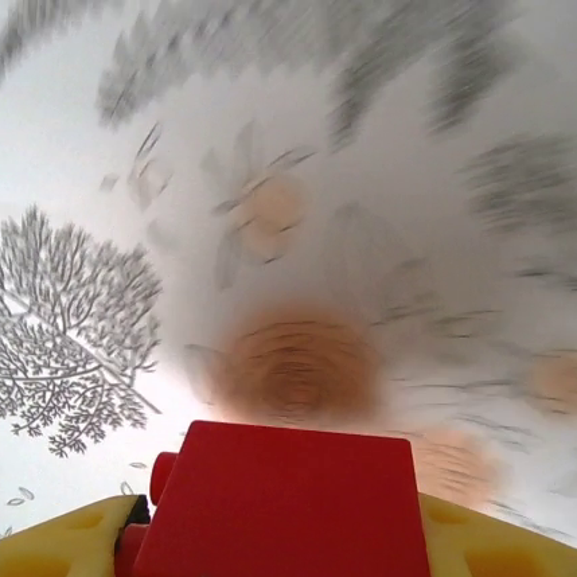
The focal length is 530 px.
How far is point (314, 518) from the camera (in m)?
0.07
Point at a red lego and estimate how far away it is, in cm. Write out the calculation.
Pixel: (283, 538)
Edges: (124, 533), (422, 533)
Size in the image = 422 − 124 = 298 px
Physical size ≈ 4.2 cm
Distance from the camera = focal length × physical size ÷ size in the image = 530 × 4.2 ÷ 298 = 7.5 cm
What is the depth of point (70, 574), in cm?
6.5
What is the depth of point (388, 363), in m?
0.12
